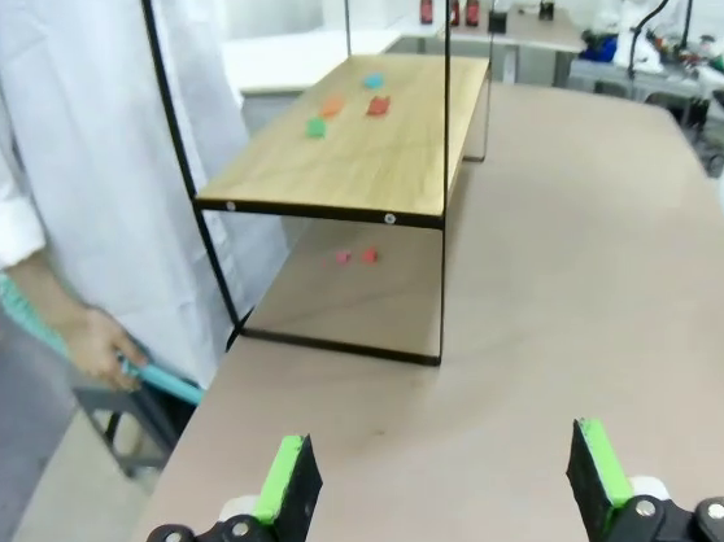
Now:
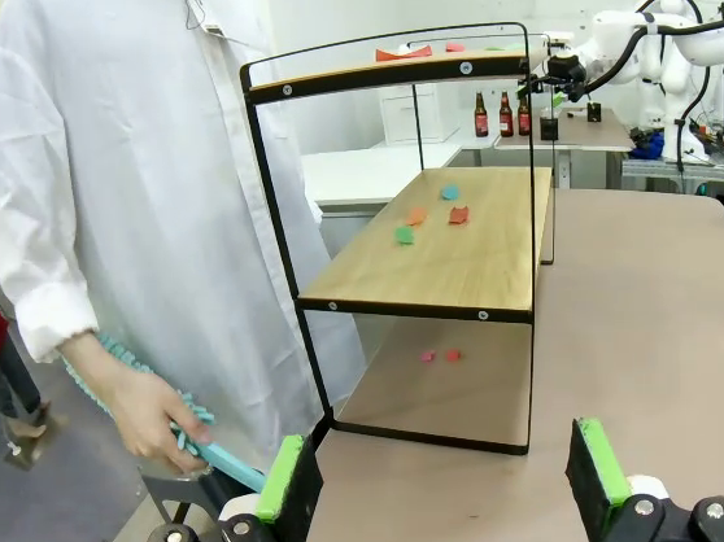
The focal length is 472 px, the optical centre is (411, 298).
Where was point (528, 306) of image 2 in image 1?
[439, 210]
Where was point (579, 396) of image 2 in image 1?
[497, 302]
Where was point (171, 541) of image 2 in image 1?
on the gripper
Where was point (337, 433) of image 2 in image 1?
[246, 340]
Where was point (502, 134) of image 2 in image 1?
[448, 23]
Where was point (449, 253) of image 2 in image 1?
[361, 148]
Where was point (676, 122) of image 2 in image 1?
[632, 30]
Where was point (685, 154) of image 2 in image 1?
[638, 63]
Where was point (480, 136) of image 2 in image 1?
[425, 24]
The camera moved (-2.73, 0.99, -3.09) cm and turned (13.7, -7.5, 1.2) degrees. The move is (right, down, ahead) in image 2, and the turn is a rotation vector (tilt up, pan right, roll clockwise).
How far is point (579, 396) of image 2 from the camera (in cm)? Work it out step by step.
Match in image 1: (497, 302)
Lens distortion: too large to triangulate
Estimated depth ≈ 47.6 cm
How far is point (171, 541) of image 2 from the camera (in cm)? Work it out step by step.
Match in image 1: it moves with the camera, so can't triangulate
Estimated depth ≈ 8.5 cm
